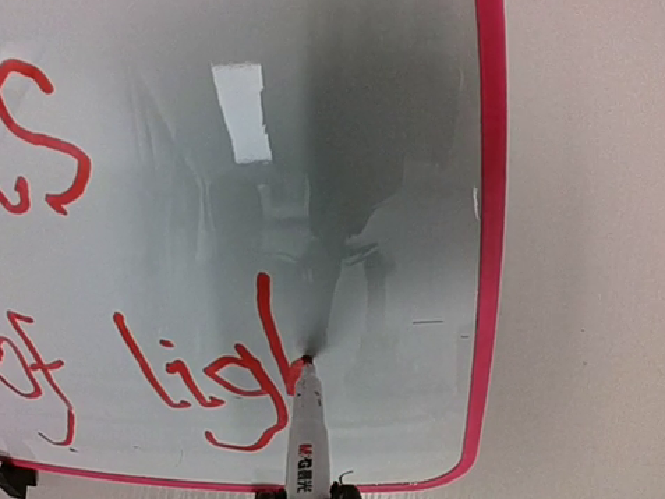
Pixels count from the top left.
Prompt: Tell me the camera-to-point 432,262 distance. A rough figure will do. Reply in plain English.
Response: I'd estimate 13 cm.

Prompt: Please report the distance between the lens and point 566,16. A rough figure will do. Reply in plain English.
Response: Point 566,16 sits about 26 cm away.

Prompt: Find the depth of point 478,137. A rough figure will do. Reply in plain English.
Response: I'd estimate 11 cm.

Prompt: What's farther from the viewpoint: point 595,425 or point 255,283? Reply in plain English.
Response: Point 595,425 is further away.

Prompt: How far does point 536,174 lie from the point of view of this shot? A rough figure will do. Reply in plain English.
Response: Approximately 24 cm.

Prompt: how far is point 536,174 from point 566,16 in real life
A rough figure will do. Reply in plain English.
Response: About 12 cm apart.

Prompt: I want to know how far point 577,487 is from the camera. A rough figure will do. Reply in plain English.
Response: Its depth is about 21 cm.

